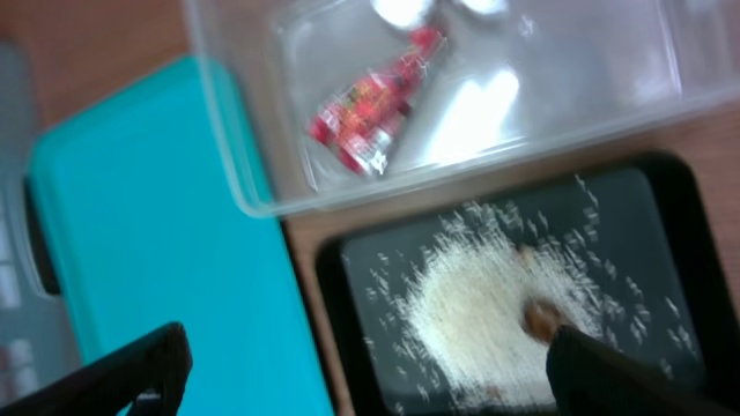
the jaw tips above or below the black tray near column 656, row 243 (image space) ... Below.
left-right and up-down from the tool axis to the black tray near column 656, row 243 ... 21 centimetres right; 6 centimetres down.
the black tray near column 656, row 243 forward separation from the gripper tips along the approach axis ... 16 centimetres.
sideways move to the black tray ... 21 centimetres right.
